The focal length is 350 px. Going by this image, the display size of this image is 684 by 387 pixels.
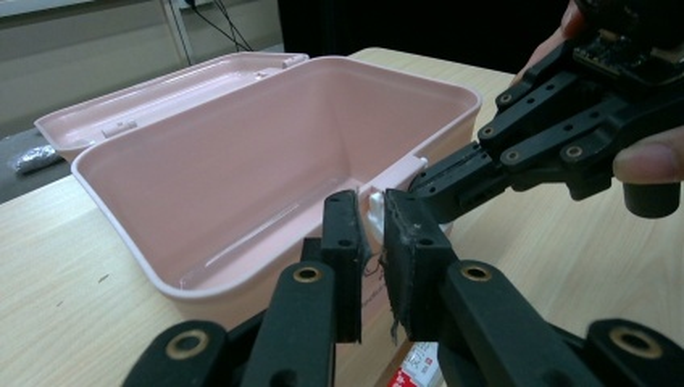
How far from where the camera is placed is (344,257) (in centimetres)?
7.5

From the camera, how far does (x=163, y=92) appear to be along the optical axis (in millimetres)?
383

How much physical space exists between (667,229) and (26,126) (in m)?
1.71

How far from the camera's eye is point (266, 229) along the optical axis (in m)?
0.33

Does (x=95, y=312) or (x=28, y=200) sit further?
(x=28, y=200)

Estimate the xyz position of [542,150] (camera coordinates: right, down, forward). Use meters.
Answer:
(0.083, -0.018, 0.144)

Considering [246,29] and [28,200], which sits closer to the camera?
[28,200]

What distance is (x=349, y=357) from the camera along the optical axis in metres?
0.23

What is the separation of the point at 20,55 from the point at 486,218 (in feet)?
4.99

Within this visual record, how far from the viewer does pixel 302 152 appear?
0.34 meters

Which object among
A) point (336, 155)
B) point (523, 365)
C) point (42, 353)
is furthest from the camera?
point (336, 155)

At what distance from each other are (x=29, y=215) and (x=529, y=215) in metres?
0.50

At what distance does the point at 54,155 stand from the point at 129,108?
1724 millimetres

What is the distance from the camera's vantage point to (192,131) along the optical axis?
0.826 ft

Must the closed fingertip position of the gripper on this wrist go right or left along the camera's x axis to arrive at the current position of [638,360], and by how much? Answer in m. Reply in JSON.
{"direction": "right", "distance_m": 0.033}

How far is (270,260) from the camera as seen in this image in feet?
0.38

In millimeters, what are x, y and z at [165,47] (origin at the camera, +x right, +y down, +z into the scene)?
(-732, -609, 1445)

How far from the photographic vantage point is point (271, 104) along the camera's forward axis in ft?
0.96

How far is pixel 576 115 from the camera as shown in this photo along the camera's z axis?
14.6 cm

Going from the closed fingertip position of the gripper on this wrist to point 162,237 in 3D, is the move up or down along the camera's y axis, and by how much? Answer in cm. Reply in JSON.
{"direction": "down", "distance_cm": 2.5}

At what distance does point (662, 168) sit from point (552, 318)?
0.15 m

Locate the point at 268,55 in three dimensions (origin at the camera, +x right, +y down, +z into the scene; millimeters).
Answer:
(-80, -152, 382)

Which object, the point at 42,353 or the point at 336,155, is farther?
the point at 336,155

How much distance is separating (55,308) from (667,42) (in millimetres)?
398

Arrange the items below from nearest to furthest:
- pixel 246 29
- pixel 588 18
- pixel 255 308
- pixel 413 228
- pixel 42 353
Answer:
pixel 413 228
pixel 255 308
pixel 588 18
pixel 42 353
pixel 246 29

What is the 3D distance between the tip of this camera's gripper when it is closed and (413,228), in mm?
33

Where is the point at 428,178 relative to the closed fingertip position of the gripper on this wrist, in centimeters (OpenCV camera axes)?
(3.3, -1.5, 5.9)
